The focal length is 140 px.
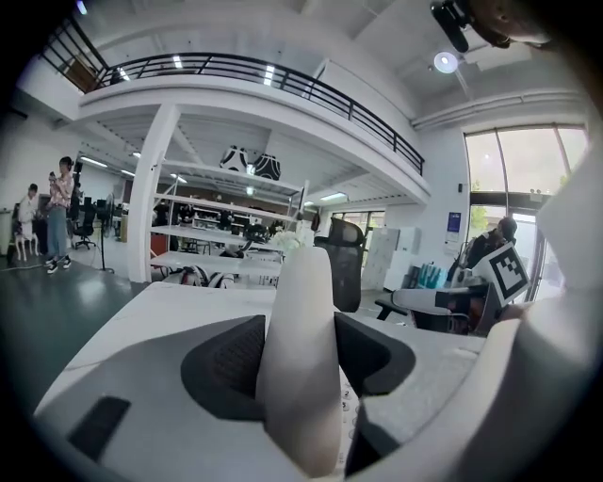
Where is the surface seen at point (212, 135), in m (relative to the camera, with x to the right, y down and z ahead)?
(-1.748, -2.153, 2.176)

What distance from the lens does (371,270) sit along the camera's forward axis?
359.0 centimetres

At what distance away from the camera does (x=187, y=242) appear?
8.176 feet

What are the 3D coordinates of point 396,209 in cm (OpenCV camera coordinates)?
(261.8, -89.8, 339.0)

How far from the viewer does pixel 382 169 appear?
6.877ft

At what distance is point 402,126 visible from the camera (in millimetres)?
2244

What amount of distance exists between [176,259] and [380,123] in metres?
4.318

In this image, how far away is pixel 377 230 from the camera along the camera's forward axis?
3603 mm

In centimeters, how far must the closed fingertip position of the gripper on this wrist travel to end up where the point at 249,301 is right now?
42.8

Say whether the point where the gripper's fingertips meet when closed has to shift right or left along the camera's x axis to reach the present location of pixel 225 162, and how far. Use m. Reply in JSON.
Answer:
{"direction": "left", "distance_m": 0.949}

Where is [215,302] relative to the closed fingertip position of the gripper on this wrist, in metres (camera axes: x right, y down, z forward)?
(-0.288, 0.147, 0.300)

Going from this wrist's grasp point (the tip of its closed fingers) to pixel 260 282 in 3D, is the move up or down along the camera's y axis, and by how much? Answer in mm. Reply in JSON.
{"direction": "down", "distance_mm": 781}

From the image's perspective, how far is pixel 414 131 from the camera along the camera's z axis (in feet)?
7.755

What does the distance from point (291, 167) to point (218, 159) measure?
211.7 cm

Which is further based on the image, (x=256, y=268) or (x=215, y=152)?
(x=215, y=152)

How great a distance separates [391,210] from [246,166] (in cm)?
375.6

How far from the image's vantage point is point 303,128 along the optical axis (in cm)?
160.1

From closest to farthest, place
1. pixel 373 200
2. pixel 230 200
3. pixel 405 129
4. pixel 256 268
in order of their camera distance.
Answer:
pixel 256 268 → pixel 405 129 → pixel 373 200 → pixel 230 200

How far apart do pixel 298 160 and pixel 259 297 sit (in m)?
3.200

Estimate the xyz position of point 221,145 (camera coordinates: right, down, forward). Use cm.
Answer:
(-175.1, -218.4, 259.5)

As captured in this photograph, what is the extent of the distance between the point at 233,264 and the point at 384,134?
3758 millimetres

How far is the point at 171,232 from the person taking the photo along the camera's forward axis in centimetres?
148.0

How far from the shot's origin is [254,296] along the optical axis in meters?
0.511

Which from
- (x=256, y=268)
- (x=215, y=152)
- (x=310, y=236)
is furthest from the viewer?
(x=215, y=152)

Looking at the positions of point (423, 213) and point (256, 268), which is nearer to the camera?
point (256, 268)

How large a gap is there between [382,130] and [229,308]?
11.857ft

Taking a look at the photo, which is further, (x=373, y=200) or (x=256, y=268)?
(x=373, y=200)
